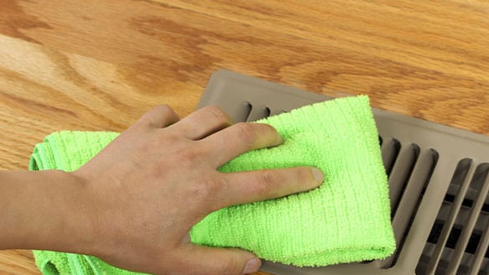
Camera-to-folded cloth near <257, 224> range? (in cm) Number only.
72.1
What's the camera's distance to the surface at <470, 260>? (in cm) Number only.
76.7
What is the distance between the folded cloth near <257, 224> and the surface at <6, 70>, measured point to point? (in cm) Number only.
24.3
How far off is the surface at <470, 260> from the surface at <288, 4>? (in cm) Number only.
24.6
